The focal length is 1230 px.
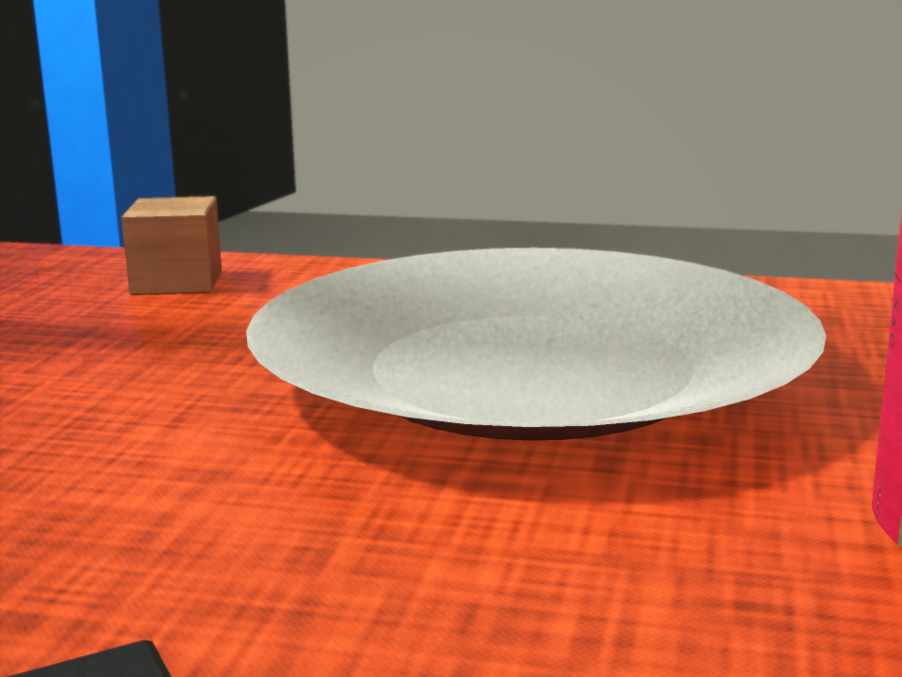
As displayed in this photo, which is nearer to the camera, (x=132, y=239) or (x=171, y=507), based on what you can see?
(x=171, y=507)

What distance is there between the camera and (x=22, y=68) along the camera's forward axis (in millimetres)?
3747

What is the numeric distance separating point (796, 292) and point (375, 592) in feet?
0.94

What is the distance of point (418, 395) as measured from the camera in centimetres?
39.3

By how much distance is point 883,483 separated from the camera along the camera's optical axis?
0.30 metres

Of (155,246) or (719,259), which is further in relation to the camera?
(719,259)

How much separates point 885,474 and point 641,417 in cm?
6.5

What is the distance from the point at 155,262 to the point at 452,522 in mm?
248

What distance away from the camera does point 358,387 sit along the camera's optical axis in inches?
15.19

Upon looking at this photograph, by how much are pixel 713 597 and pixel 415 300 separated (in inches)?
8.58

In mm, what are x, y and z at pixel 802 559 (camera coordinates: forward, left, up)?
(296, -85, -53)

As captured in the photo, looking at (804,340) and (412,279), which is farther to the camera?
(412,279)

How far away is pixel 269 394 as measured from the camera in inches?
16.03

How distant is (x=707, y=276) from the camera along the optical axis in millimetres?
466

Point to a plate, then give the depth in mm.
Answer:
(536,339), 444 mm

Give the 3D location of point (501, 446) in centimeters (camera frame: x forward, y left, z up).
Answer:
(36.4, -1.5, -3.2)

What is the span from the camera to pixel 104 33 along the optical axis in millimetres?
1295

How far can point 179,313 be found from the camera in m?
0.49
